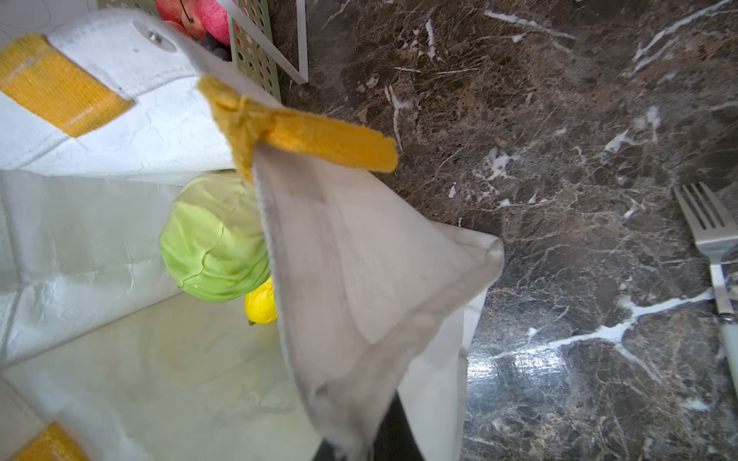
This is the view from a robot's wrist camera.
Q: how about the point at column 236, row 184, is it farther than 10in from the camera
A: No.
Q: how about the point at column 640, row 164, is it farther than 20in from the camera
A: No.
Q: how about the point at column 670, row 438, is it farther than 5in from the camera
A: Yes.
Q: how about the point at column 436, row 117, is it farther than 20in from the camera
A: No.
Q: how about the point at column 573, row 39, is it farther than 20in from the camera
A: No.
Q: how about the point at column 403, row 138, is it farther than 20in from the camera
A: No.
